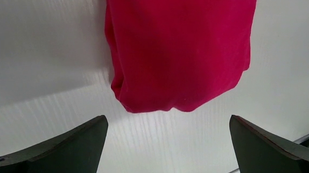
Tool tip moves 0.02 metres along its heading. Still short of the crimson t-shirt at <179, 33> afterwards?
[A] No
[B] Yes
B
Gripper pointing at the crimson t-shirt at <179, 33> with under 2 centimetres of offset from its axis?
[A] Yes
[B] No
B
